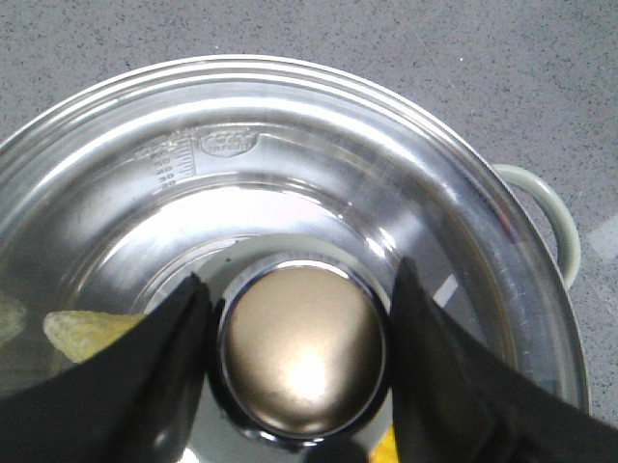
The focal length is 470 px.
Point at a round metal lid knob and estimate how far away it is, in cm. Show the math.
Location: (301, 350)
Opposite edges: (302, 267), (302, 438)
Size in the image = 438 - 267 = 171 px
Physical size: about 3.6 cm
Depth = focal length * physical size / size in the image = 470 * 3.6 / 171 = 9.9 cm
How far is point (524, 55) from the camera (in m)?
0.41
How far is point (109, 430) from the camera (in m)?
0.06
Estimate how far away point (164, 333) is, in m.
0.09
